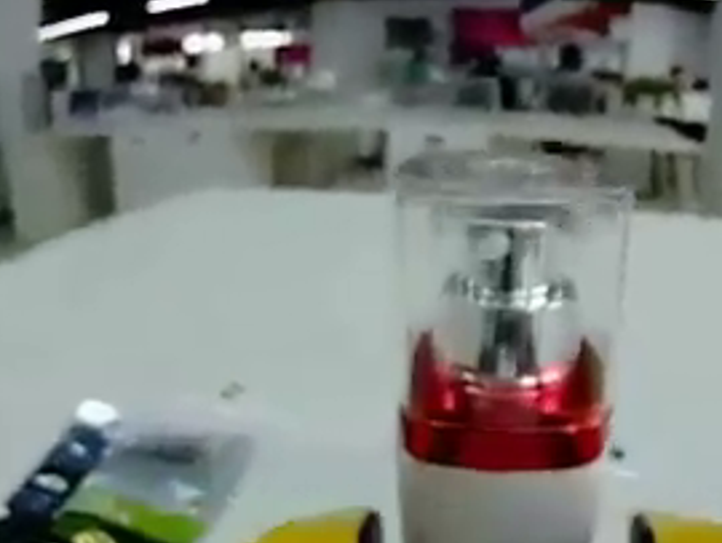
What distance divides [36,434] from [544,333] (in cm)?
34.2

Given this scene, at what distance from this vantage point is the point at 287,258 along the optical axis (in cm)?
62.5

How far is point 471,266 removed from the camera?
0.091 metres

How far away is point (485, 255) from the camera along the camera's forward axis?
8.9cm

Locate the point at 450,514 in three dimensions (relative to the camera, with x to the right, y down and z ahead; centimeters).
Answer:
(1.4, 4.3, 9.3)

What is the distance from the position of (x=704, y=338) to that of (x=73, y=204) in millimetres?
3502

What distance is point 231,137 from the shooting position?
2.562 metres

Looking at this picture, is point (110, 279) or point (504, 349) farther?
point (110, 279)

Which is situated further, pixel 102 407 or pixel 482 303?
pixel 102 407

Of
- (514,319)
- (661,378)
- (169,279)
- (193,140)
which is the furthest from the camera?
(193,140)

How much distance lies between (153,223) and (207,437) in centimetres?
55.8

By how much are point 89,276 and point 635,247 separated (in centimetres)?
63.0

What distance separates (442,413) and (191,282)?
0.505m

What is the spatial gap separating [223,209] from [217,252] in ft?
0.722

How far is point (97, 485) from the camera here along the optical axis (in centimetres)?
26.6

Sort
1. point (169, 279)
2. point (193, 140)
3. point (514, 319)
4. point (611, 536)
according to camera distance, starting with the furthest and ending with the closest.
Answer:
point (193, 140) → point (169, 279) → point (611, 536) → point (514, 319)

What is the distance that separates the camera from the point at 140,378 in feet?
1.244

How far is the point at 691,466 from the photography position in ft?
0.806

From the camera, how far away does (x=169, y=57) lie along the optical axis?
14.088ft

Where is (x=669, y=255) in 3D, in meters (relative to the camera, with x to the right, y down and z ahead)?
(0.351, -0.019, 0.582)

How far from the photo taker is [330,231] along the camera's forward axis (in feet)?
2.363

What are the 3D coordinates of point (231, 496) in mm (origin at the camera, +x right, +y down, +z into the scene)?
(-69, 108, 262)

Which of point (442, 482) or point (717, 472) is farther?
point (717, 472)
